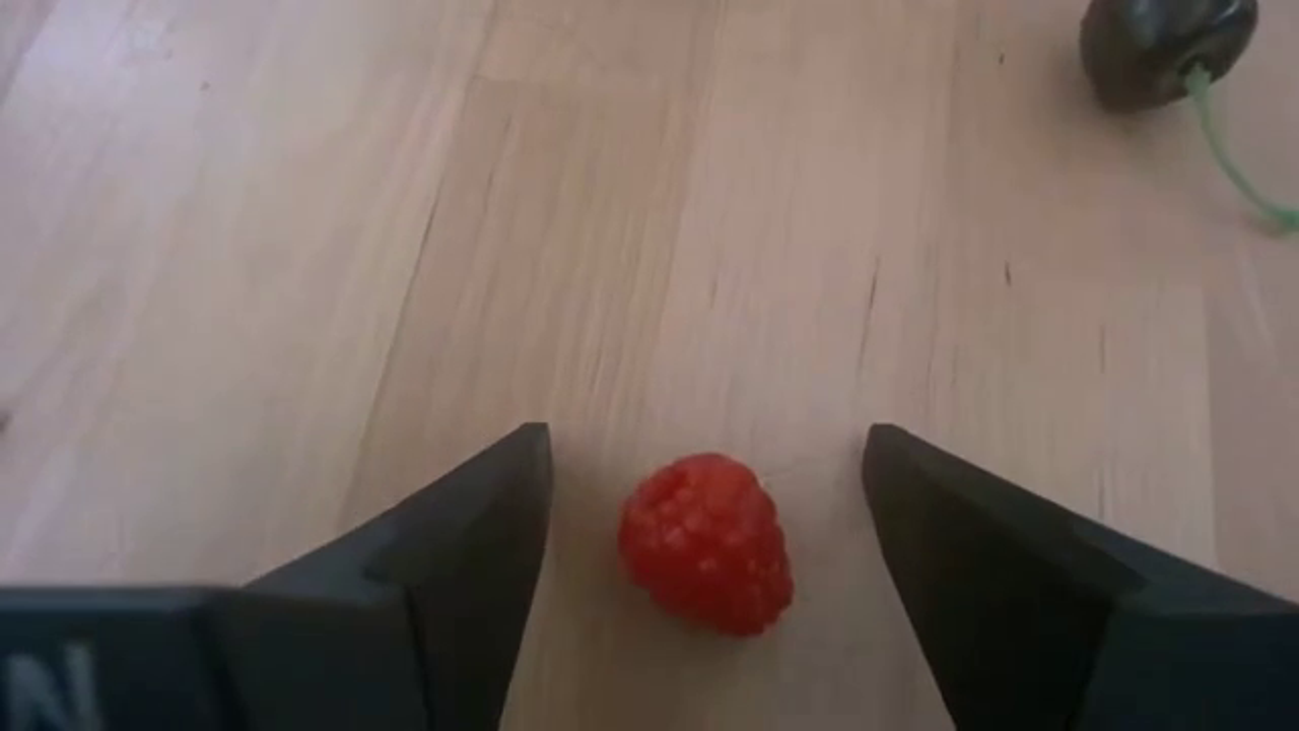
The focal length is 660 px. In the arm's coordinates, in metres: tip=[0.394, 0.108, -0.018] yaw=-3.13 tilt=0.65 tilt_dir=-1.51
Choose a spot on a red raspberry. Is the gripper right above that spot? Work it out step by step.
Red raspberry: at (701, 539)
Going straight down, the gripper lands at: (711, 470)
Gap right in the image ≈ -0.002 m
Gap up in the image ≈ -0.011 m
Image right, in the arm's axes = (cos(yaw), sin(yaw)) = (cos(-3.13), sin(-3.13)) = (-1.000, -0.012)
Image up, in the arm's axes = (-sin(yaw), cos(yaw)) = (0.012, -1.000)
Move = gap right × image right + gap up × image up = -0.002 × (-1.000, -0.012) + (-0.011) × (0.012, -1.000) = (0.002, 0.011) m
New position = tip + move = (0.394, 0.108) + (0.002, 0.011) = (0.396, 0.119) m
Distance to move = √(0.002² + 0.011²) = 0.011 m
Lined up (within 0.02 m)? 0.011 < 0.02, so yes
